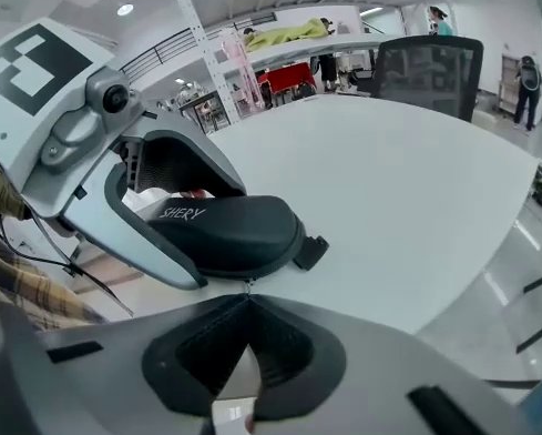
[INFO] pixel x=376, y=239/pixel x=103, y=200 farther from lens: Pixel x=376, y=239.
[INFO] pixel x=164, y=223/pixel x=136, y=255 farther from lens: Pixel x=164, y=223.
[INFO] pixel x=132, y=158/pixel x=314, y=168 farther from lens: Pixel x=314, y=168.
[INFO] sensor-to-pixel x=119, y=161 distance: 74 millimeters.
